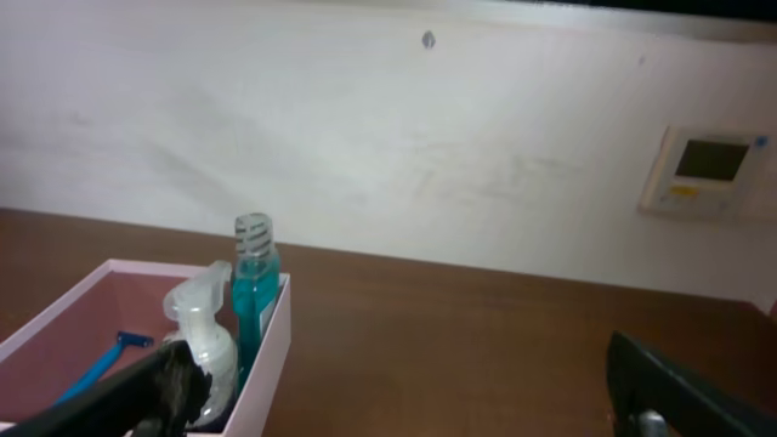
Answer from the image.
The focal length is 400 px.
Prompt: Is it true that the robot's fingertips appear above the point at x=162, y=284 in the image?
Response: no

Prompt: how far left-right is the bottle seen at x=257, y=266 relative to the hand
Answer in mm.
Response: 111 left

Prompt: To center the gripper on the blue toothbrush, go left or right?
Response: left

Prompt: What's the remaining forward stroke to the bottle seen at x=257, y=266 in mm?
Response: 219

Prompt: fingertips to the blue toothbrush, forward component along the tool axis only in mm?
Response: 255

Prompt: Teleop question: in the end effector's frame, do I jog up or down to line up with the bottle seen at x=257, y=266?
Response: down

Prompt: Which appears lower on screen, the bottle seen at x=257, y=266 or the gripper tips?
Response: the gripper tips

